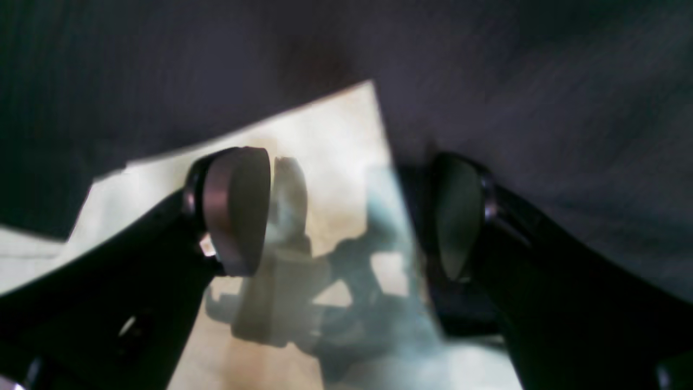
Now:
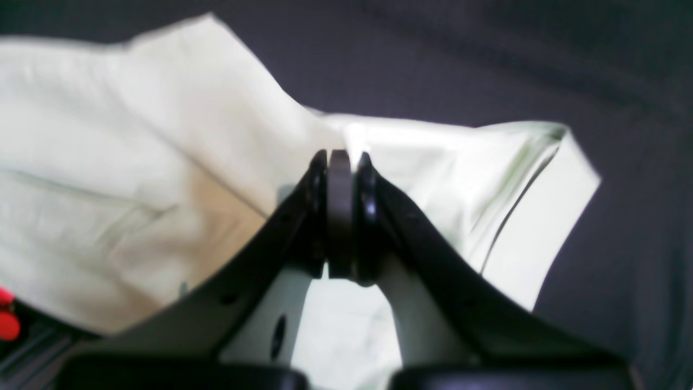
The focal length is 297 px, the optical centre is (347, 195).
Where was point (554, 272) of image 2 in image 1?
out of view
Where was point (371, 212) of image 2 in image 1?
moved
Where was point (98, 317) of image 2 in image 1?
out of view
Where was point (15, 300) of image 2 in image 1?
out of view
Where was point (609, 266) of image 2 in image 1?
out of view
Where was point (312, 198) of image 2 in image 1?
on the gripper
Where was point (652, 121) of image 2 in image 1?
out of view
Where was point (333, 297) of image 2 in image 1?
out of view
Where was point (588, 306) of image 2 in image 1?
out of view
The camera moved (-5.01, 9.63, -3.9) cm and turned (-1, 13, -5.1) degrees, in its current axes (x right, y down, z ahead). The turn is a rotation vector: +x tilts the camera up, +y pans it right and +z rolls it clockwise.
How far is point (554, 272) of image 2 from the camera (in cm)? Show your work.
Match in image 1: out of view, so can't triangulate
Estimated depth ≈ 20.6 cm
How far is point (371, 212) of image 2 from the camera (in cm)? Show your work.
Match in image 1: it moved, so can't triangulate
Estimated depth ≈ 9.2 cm
